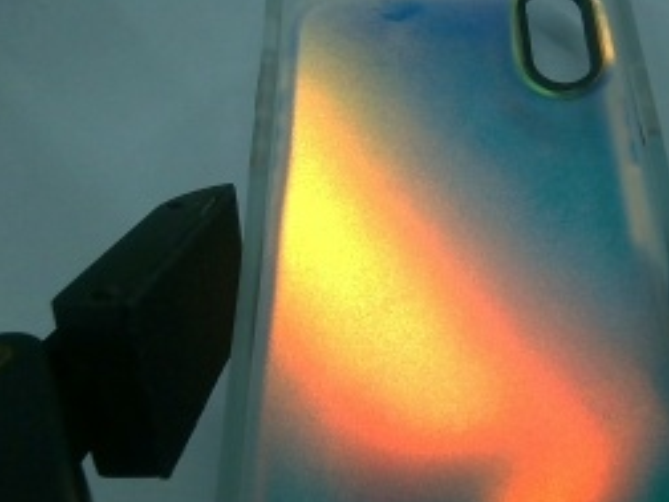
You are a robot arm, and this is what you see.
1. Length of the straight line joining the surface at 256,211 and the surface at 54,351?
approx 1.4 in
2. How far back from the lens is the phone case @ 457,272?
That's 3.4 in.
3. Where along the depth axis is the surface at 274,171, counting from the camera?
Its depth is about 3.8 in.
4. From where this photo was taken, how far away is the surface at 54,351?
Approximately 2.7 in.
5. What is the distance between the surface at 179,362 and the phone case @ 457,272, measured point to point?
Around 1.6 in, point to point.
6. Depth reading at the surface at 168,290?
About 3.0 in.
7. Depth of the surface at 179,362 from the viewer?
Its depth is about 3.0 in.
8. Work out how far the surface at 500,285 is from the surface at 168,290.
Straight line: 1.8 in.
